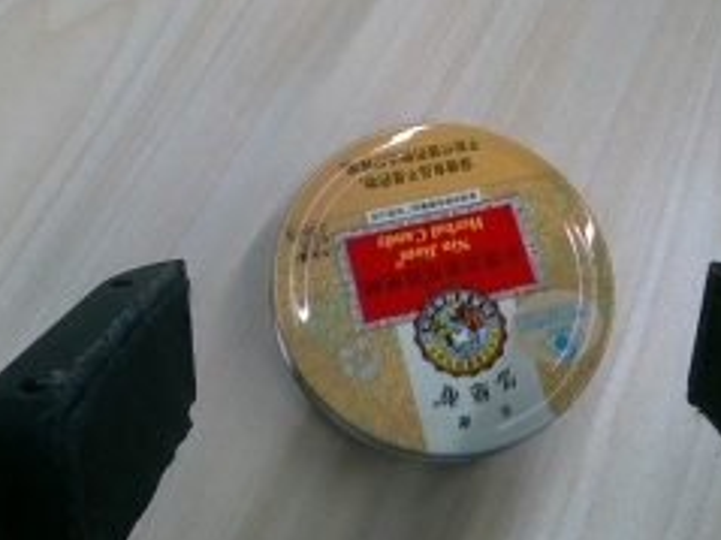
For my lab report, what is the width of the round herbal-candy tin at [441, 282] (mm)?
Looks like 69 mm.
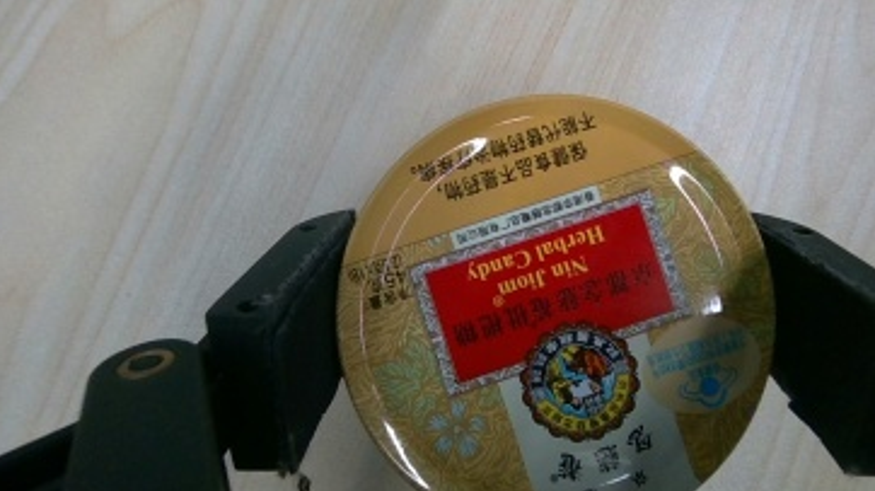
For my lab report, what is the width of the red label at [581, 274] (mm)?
Looks like 14 mm.
